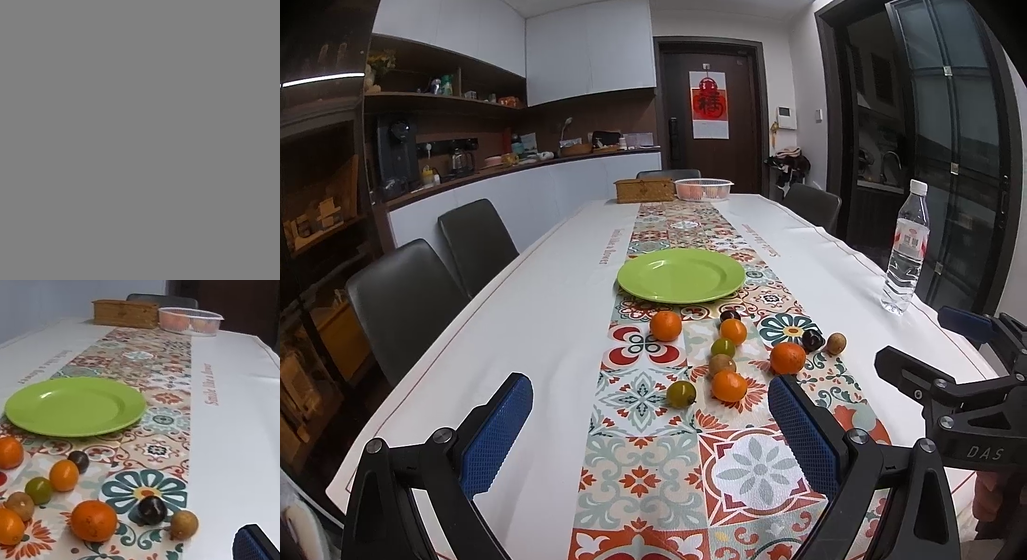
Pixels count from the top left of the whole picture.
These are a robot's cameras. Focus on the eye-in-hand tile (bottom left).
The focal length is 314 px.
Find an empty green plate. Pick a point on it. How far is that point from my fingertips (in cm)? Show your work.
Where the fingertips would meet: pixel (107, 518), depth ≈ 12.9 cm
Empty green plate: pixel (74, 406), depth ≈ 49.7 cm
Forward = object depth − fingertip depth = 49.7 − 12.9 = 36.8 cm
Right of the fingertips ≈ -5.0 cm
Down from the fingertips ≈ -7.8 cm
Straight-line distance = √(forward² + right² + down²) = √(36.8² + (-5.0)² + (-7.8)²) = 37.9 cm
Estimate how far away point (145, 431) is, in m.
0.440
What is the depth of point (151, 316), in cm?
113.2
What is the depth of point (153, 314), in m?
1.129
